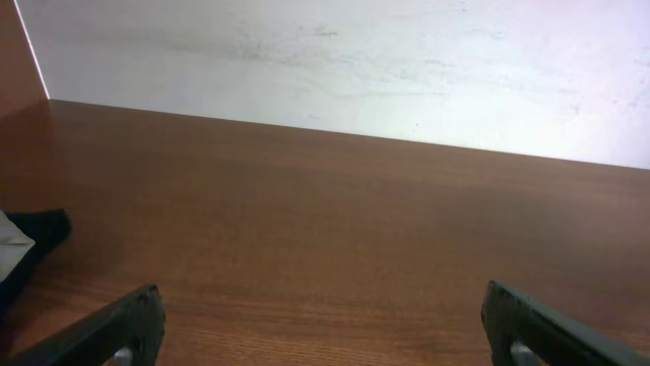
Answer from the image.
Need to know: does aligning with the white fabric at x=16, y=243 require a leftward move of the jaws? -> yep
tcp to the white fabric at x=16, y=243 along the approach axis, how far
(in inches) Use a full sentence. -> The white fabric at x=16, y=243 lies ahead of the gripper tips, along the gripper axis, by 6.7 inches.
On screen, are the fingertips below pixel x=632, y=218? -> Yep.
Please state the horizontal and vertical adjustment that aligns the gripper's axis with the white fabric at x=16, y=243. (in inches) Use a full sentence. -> It's 11.0 inches left and 4.2 inches down in the gripper's frame.
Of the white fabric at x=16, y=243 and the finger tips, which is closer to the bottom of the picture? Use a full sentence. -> The finger tips are closer to the bottom edge than the white fabric at x=16, y=243.
